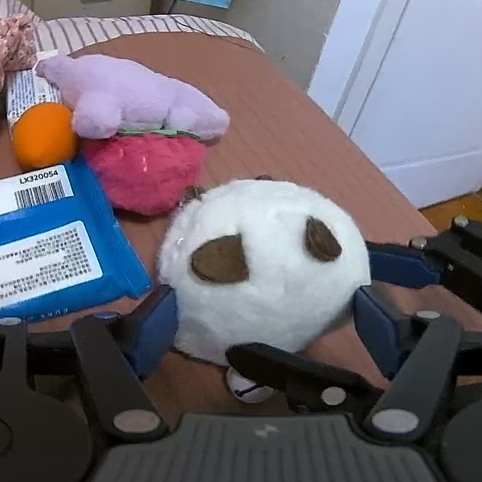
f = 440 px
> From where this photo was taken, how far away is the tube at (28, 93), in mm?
240 millimeters
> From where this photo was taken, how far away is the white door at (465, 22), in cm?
79.1 centimeters
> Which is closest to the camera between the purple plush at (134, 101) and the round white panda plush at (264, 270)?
The round white panda plush
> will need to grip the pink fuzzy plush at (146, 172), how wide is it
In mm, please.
55 millimeters
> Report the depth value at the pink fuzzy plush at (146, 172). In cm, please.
20.4 centimeters
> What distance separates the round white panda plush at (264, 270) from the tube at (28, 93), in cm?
19.7 centimeters
